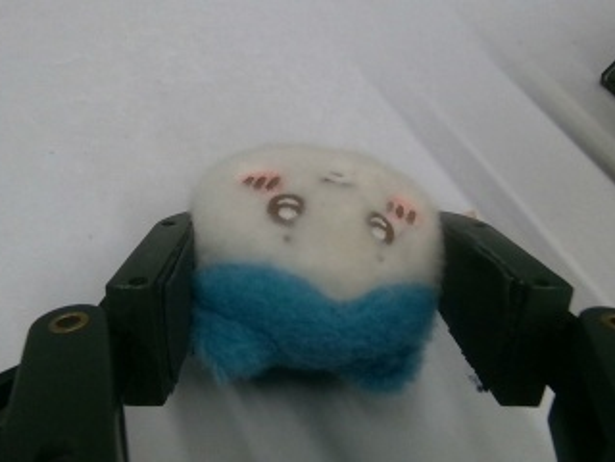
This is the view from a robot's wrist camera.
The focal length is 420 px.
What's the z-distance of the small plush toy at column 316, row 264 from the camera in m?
0.075 m
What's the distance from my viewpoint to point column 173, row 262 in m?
0.074 m
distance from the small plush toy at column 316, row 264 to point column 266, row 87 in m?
0.099 m
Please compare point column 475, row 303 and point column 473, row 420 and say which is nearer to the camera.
Point column 475, row 303
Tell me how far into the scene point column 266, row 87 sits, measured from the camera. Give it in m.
0.153 m
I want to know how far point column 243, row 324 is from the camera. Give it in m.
0.076 m
